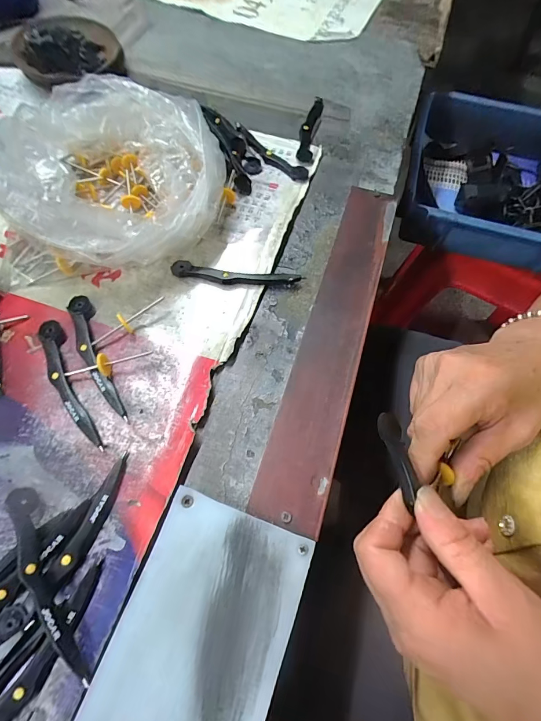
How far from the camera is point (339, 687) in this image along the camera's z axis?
17.06 inches

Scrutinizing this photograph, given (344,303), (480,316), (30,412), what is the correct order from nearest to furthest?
(30,412) → (344,303) → (480,316)

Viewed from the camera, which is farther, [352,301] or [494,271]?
[494,271]

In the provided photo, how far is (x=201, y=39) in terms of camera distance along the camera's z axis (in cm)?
48.8

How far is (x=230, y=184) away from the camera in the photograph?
1.198ft

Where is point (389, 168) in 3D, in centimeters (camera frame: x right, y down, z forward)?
(12.6, -20.4, 38.7)

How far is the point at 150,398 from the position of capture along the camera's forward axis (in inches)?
10.81

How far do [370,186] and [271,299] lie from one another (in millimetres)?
174

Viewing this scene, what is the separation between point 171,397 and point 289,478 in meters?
0.106

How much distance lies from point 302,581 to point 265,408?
0.115 m

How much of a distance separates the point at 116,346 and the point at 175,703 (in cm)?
23.0

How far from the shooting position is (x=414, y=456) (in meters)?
0.215

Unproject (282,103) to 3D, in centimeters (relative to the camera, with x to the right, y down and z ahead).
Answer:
(1.5, -30.0, 42.6)

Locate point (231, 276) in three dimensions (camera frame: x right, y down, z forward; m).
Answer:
(-0.033, -0.072, 0.314)

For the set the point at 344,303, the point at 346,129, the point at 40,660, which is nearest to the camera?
the point at 40,660

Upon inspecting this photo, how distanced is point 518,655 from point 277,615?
0.393 feet

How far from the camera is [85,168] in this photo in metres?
0.357

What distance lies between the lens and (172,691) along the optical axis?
19.7 cm

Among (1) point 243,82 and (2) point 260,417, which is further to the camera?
(1) point 243,82

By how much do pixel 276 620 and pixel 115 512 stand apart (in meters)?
0.121

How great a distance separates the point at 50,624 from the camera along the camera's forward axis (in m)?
0.202

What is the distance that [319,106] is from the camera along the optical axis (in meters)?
0.421

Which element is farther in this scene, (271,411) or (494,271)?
(494,271)
